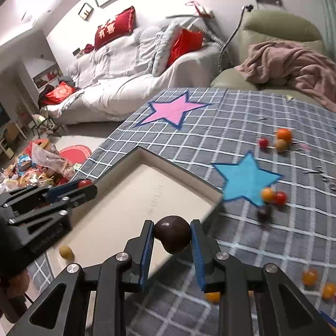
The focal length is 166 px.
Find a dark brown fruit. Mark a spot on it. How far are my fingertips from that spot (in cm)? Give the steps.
Where the fingertips would meet: pixel (172, 229), depth ≈ 12.9 cm
Dark brown fruit: pixel (173, 233), depth ≈ 10.9 cm
Forward = object depth - fingertip depth = 10.9 - 12.9 = -2.0 cm
Right of the fingertips ≈ 0.0 cm
Down from the fingertips ≈ -0.3 cm
Total distance = sqrt(forward^2 + right^2 + down^2) = sqrt((-2.0)^2 + 0.0^2 + (-0.3)^2) = 2.0 cm
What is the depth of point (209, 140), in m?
0.34
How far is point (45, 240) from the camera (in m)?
0.09
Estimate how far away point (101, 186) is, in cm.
31.0
